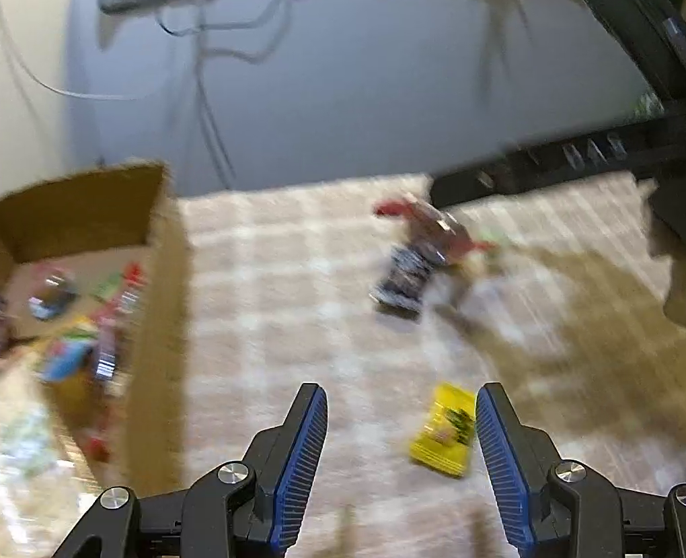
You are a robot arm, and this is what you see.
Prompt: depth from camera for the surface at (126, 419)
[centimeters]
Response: About 12 centimeters.

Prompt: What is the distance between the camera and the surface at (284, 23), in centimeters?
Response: Its depth is about 56 centimeters.

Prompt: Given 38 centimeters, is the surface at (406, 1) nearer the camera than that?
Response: nope

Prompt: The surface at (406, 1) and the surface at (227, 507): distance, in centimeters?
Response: ~71 centimeters

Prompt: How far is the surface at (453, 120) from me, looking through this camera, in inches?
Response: It's roughly 29 inches from the lens.

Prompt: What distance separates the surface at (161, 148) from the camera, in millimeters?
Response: Approximately 660 millimeters.

